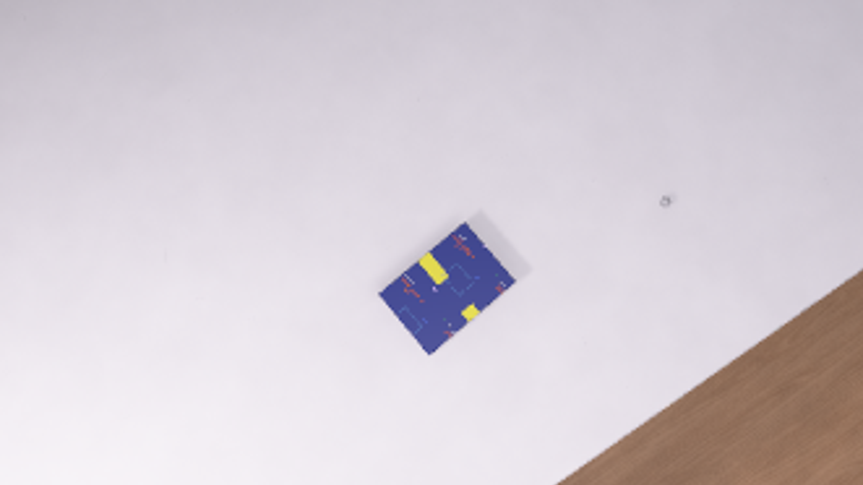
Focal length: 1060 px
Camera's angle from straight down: 8 deg
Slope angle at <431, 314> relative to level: 0 deg
